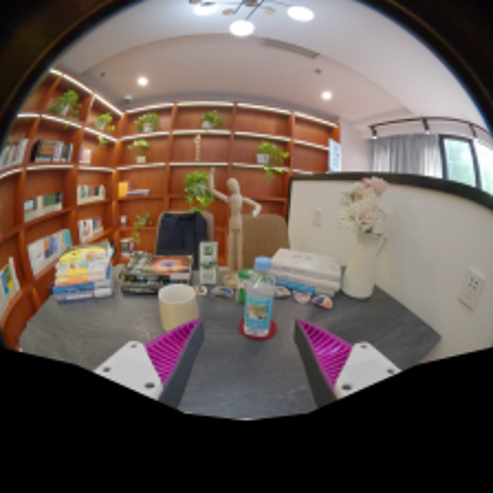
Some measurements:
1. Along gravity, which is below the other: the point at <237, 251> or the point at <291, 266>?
The point at <291, 266> is lower.
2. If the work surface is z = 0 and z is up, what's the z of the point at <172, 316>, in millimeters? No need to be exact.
Its height is 52 millimeters.
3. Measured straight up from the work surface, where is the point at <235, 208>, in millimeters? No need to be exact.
Its height is 237 millimeters.
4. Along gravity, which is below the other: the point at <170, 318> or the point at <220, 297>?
The point at <220, 297> is lower.
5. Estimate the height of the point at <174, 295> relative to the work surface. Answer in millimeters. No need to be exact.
It's 65 millimeters up.
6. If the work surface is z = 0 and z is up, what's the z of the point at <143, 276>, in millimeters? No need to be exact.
It's 41 millimeters up.
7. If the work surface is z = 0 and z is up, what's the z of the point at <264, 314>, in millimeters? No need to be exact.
It's 68 millimeters up.
